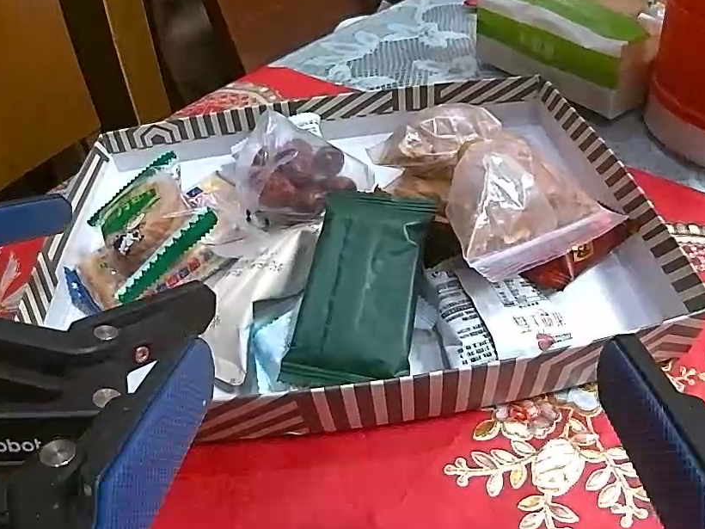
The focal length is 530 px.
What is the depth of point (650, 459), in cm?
8.4
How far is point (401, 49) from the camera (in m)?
0.531
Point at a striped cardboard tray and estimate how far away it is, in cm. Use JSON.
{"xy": [673, 299], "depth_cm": 22.9}
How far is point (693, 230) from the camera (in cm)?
29.3
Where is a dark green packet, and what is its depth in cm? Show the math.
Pixel: (352, 330)
Edge pixels: (307, 283), (415, 302)
Size in the image = √((415 - 307)² + (302 - 283)²) = 110 px
Real size ≈ 4.7 cm
Distance = focal length · real size / size in the image = 530 · 4.7 / 110 = 22.6 cm
